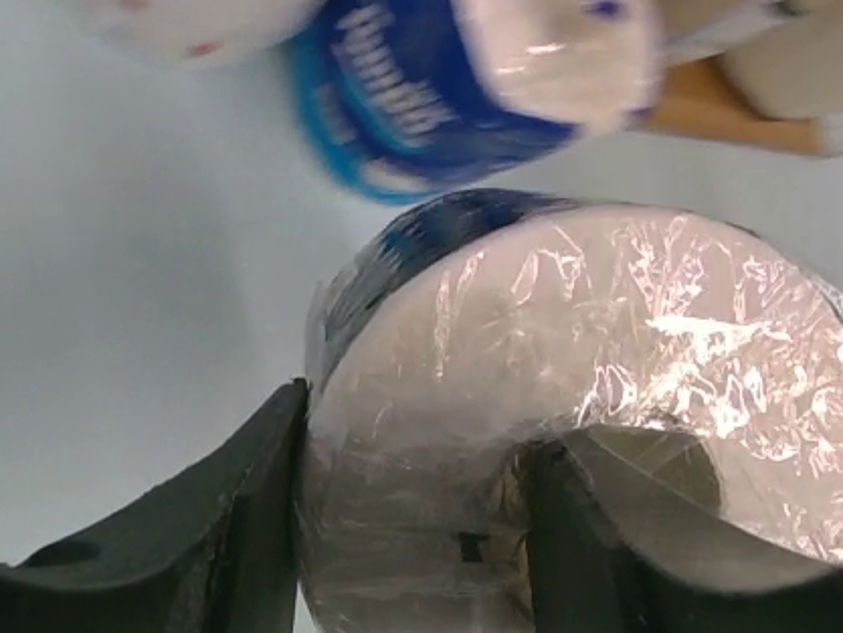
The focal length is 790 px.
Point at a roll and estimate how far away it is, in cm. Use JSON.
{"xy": [502, 322], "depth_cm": 11.4}
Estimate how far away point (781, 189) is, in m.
0.55
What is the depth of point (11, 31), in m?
0.27
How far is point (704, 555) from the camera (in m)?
0.07
